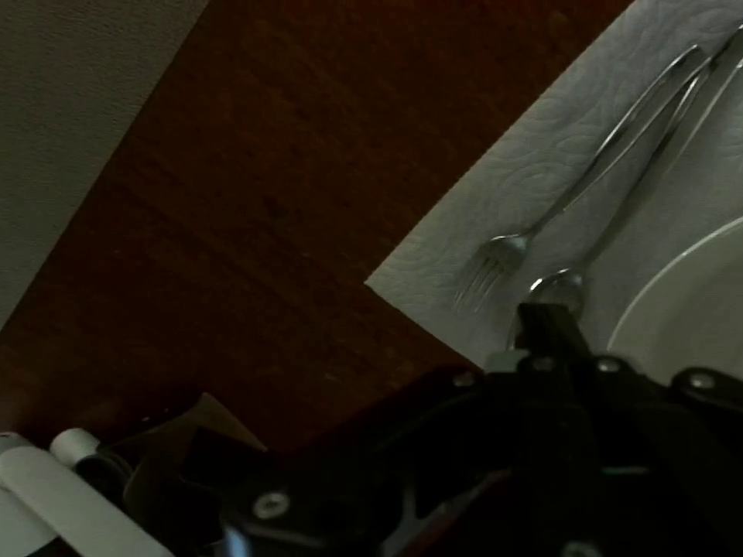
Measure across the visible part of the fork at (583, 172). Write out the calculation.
Physical size ≈ 18.0 cm
Opposite edges: (452, 304), (703, 52)
Size in the image = √((703 - 452)² + (304 - 52)²) = 356 px
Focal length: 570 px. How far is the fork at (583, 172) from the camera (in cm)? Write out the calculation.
Depth = focal length · physical size / size in the image = 570 · 18.0 / 356 = 28.8 cm
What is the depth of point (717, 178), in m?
0.298
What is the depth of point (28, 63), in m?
0.266
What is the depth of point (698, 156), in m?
0.292
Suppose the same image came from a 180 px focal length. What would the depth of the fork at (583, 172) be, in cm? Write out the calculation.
Depth = focal length · physical size / size in the image = 180 · 18.0 / 356 = 9.1 cm
